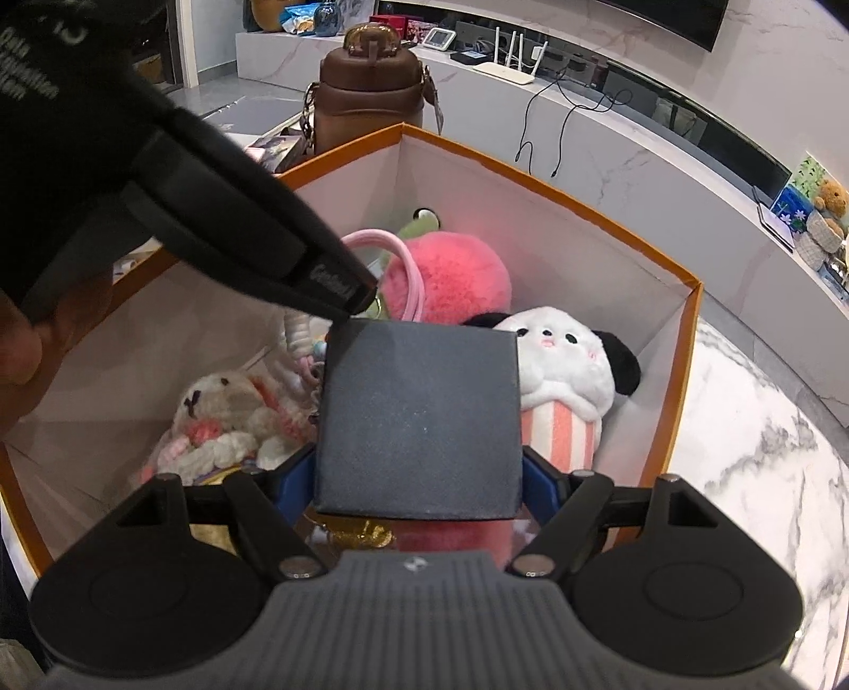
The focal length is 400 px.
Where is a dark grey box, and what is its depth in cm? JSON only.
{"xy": [419, 424], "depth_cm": 12.4}
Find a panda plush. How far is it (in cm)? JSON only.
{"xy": [562, 366], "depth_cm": 19.3}
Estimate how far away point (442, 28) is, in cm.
122.9
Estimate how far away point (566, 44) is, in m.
1.014
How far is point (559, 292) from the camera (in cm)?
24.7
